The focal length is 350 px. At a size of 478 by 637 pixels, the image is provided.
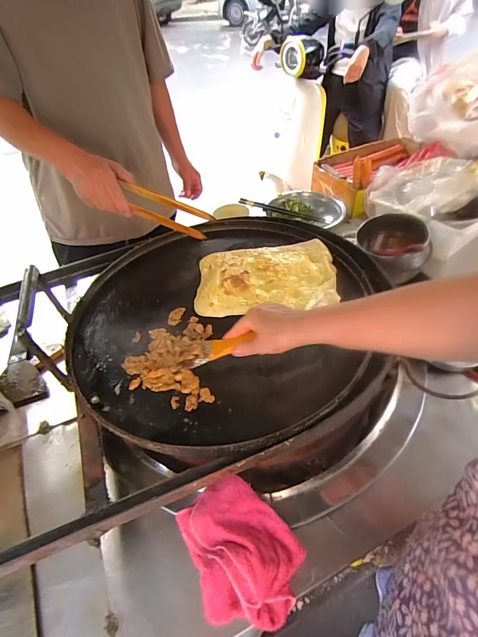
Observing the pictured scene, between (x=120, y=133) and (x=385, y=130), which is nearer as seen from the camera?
(x=120, y=133)

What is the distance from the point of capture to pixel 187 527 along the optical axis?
1.487 feet

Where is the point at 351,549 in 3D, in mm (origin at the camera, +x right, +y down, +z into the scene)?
(150, 308, 452)

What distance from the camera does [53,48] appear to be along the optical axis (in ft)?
2.336

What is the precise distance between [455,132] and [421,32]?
1156mm

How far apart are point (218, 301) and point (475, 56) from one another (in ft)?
3.432

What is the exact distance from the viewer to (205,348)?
0.567m

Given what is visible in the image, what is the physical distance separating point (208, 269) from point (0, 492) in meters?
0.503

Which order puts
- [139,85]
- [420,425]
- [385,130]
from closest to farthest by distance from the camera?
[420,425], [139,85], [385,130]

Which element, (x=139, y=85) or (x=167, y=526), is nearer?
(x=167, y=526)

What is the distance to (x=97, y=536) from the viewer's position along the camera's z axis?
0.410m

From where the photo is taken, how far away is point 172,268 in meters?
0.754

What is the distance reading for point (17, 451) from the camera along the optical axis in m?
0.553

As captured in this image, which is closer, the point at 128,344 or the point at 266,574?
the point at 266,574

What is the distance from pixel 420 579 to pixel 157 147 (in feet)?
3.607

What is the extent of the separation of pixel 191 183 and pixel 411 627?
45.63 inches

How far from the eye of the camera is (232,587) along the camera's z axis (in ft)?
1.304

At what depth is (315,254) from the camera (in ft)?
2.366

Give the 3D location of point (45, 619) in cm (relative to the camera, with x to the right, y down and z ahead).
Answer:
(-23.0, 35.9, 41.3)

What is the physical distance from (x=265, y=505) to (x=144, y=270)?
1.636 ft

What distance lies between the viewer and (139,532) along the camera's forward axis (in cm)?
46.6

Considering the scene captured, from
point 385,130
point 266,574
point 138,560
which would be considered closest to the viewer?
point 266,574

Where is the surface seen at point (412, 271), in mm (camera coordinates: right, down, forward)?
(357, -96, 710)
